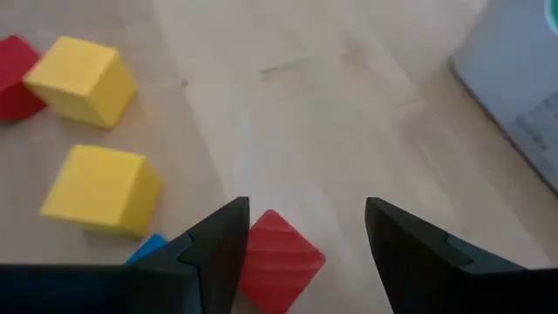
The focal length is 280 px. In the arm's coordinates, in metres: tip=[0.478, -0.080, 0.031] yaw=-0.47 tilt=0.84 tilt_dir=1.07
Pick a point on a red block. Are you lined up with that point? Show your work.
Red block: at (278, 260)
Spot straight below the gripper: (298, 228)
Error right in the image ≈ -0.011 m
Error up in the image ≈ -0.019 m
Image right, in the arm's axes = (cos(yaw), sin(yaw)) = (cos(-0.47), sin(-0.47)) = (0.892, -0.453)
Image up, in the arm's axes = (-sin(yaw), cos(yaw)) = (0.453, 0.892)
Move = error right · image right + error up · image up = -0.011 · (0.892, -0.453) + (-0.019) · (0.453, 0.892) = (-0.018, -0.012) m
Goal = tip + move = (0.478, -0.080) + (-0.018, -0.012) = (0.460, -0.092) m
Length of the move = √((-0.018)² + (-0.012)²) = 0.022 m
Lined up (within 0.02 m)? 0.022 ≥ 0.02, so no
